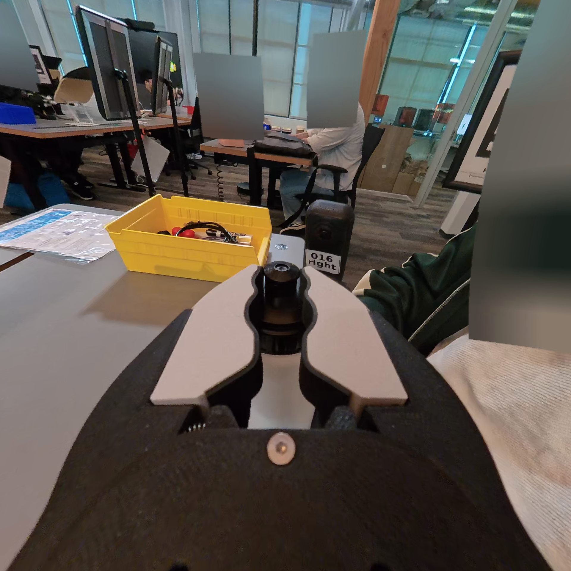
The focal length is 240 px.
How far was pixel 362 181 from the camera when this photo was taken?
412.4cm

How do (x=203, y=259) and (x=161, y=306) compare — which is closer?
(x=161, y=306)

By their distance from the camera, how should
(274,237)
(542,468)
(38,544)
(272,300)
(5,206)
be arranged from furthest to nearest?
(5,206)
(274,237)
(542,468)
(272,300)
(38,544)

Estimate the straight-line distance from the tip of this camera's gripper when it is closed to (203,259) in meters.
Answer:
0.362

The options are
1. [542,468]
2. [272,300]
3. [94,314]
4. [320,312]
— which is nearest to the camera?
[320,312]

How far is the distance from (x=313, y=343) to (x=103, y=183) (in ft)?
12.803

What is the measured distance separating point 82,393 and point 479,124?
40.27 inches

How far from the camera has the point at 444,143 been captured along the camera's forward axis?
320.4cm

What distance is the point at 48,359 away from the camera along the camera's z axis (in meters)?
0.329

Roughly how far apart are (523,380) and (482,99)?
30.32 inches

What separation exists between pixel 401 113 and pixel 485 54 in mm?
2150

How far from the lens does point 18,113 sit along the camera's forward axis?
174.8 cm

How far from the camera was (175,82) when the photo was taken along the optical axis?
490.0 centimetres

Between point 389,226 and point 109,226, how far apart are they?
2994 millimetres

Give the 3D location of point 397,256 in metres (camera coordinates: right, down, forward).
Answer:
(1.068, -0.279, 2.284)

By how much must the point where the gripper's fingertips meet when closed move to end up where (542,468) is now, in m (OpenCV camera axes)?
(0.199, 0.150, 0.040)

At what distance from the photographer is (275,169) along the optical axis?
253.9cm

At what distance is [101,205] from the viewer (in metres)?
2.457

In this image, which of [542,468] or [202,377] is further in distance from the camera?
[542,468]

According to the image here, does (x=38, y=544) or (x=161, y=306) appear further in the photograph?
(x=161, y=306)

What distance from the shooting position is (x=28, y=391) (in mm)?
295

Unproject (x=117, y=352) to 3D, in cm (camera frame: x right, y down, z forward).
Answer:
(-24.5, 9.8, 35.0)

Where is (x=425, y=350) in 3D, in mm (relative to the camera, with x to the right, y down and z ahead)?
(208, 97, 357)

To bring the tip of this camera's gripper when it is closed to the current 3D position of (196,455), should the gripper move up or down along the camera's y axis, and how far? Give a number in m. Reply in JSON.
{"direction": "down", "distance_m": 0.044}

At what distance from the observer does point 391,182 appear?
4080mm

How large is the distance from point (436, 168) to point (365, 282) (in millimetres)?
3873

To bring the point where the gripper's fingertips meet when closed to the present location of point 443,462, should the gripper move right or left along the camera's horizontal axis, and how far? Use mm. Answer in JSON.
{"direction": "right", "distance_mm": 35}
